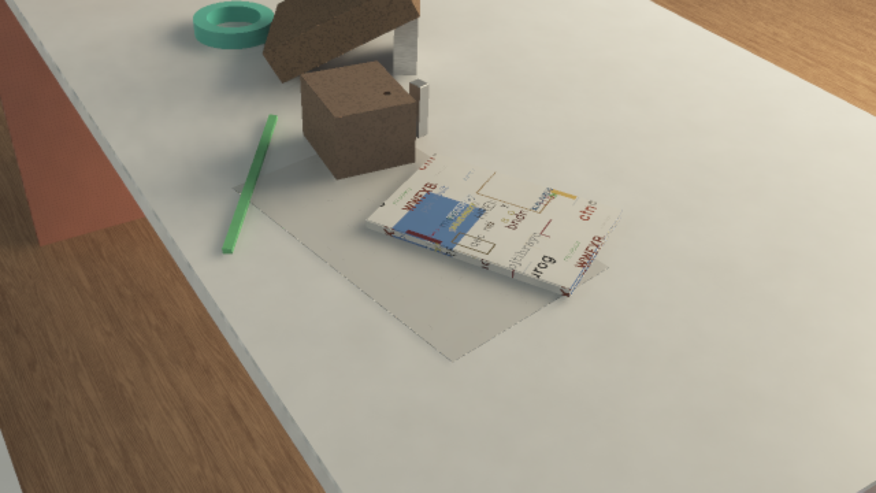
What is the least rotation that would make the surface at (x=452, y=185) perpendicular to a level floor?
90 deg
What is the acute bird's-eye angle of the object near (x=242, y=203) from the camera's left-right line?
88 deg
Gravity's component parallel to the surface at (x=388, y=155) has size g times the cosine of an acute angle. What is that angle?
0 deg
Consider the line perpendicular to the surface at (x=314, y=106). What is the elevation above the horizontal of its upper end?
1 deg
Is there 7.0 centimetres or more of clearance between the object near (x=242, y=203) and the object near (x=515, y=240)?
Yes
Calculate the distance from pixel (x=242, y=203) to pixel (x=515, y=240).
29.2 centimetres
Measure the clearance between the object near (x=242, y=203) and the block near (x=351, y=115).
3.6 centimetres
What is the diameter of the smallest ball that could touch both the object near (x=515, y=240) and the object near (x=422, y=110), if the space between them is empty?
5.3 centimetres
